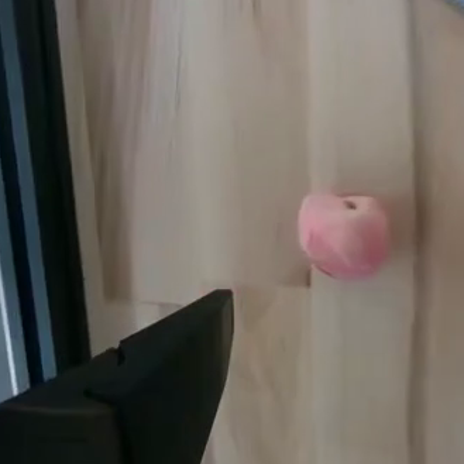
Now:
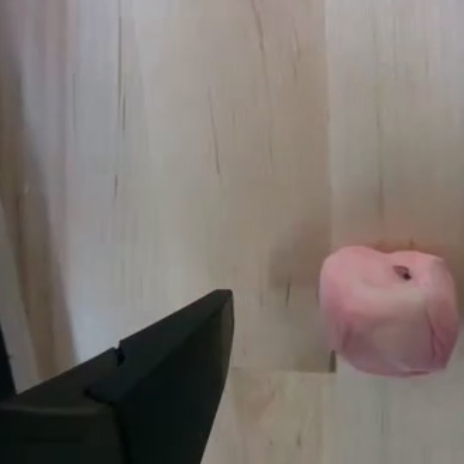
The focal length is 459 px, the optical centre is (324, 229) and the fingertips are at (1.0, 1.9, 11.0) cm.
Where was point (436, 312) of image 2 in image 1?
[371, 228]
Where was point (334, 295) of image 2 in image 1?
[307, 219]
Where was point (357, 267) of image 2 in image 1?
[322, 203]
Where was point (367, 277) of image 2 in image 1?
[328, 207]
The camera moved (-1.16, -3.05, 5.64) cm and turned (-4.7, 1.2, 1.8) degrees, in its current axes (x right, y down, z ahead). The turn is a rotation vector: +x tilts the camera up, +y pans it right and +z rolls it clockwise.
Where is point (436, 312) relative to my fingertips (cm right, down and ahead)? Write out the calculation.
In image 1: (371, 228)
Lens distortion: small
Without the rotation = (371, 228) rotated by (4.7, -1.2, -1.8) degrees = (361, 189)
Parallax in y = 189 − 312 = -123 px
Pixels from centre = 189 − 229 = -40 px
Depth = (focal length × move down − pixels from centre × move ahead) ÷ parallax = (459 × (-3.05) − (-40) × 5.64) ÷ (-123) = (-1399.95 − (-225.6)) ÷ (-123) = -1174.35 ÷ (-123) = 9.5 cm
Right of the camera = (x − centre x) × depth ÷ focal length = (436 − 324) × 9.5 ÷ 459 = 2.3 cm
Down from the camera = (y − centre y) × depth ÷ focal length = (312 − 229) × 9.5 ÷ 459 = 1.7 cm
Offset = (right, down, depth) − fingertips = (2.3, 1.7, 9.5) − (1.0, 1.9, 11.0) = (1.3, -0.2, -1.5) cm
Would the fingertips close on that exact spot? yes
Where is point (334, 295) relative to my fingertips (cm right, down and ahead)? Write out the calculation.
In image 1: (307, 219)
Lens distortion: small
Without the rotation = (307, 219) rotated by (4.7, -1.2, -1.8) degrees = (296, 182)
Parallax in y = 182 − 295 = -113 px
Pixels from centre = 182 − 229 = -47 px
Depth = (focal length × move down − pixels from centre × move ahead) ÷ parallax = (459 × (-3.05) − (-47) × 5.64) ÷ (-113) = (-1399.95 − (-265.08)) ÷ (-113) = -1134.87 ÷ (-113) = 10.0 cm
Right of the camera = (x − centre x) × depth ÷ focal length = (334 − 324) × 10.0 ÷ 459 = 0.2 cm
Down from the camera = (y − centre y) × depth ÷ focal length = (295 − 229) × 10.0 ÷ 459 = 1.4 cm
Offset = (right, down, depth) − fingertips = (0.2, 1.4, 10.0) − (1.0, 1.9, 11.0) = (-0.8, -0.5, -1.0) cm
Would the fingertips close on that exact spot? yes
